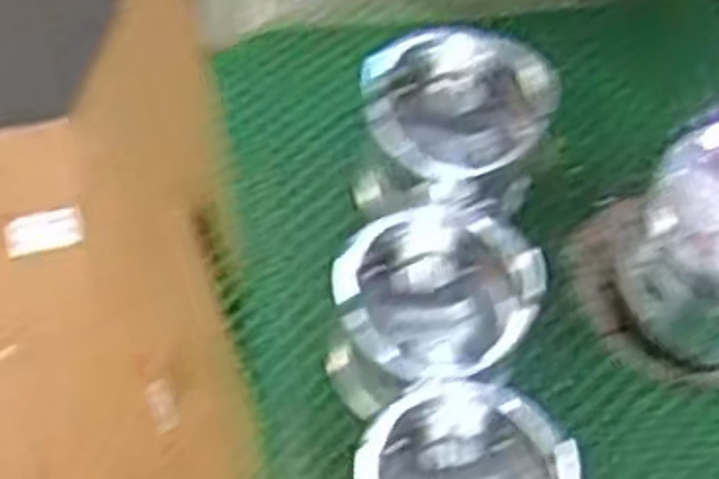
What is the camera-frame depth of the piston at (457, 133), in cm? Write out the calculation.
Edges: (359, 87), (562, 87)
True size across the view ≈ 11.0 cm
Apparent size = 562 - 359 = 203 px
Focal length ≈ 1190 px
Distance = focal length × true size / apparent size = 1190 × 11.0 / 203 = 64.5 cm
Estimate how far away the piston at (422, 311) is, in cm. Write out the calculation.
Edges: (330, 291), (546, 291)
True size across the view ≈ 10.8 cm
Apparent size = 546 - 330 = 216 px
Distance = focal length × true size / apparent size = 1190 × 10.8 / 216 = 59.5 cm
